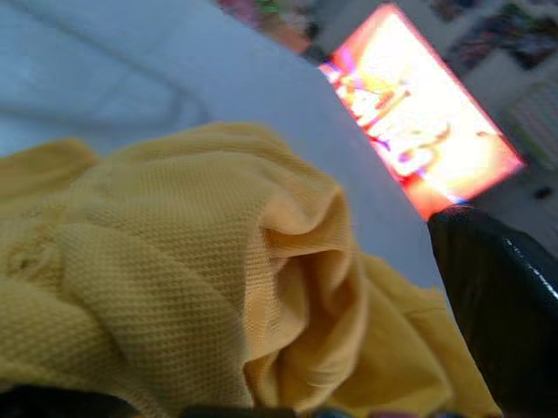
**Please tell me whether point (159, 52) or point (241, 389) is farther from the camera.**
Point (159, 52).

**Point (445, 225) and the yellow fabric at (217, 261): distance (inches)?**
Roughly 2.4 inches.

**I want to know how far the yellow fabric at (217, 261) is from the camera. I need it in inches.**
Roughly 2.5 inches.

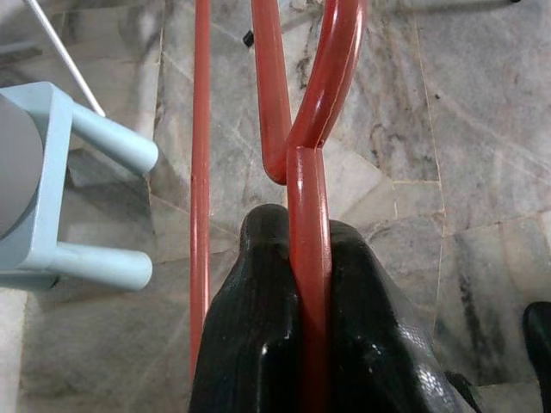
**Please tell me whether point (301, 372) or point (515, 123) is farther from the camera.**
Point (515, 123).

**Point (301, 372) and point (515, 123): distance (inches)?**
Roughly 32.1 inches.

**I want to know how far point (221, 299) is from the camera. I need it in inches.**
Roughly 2.5 inches.

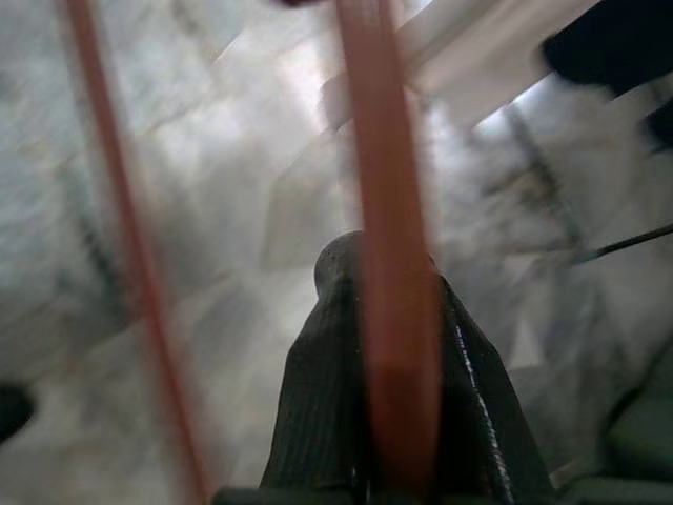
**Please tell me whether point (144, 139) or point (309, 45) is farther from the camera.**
Point (309, 45).

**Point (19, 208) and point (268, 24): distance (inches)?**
Roughly 22.1 inches.

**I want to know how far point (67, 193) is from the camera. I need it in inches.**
Roughly 25.0 inches.

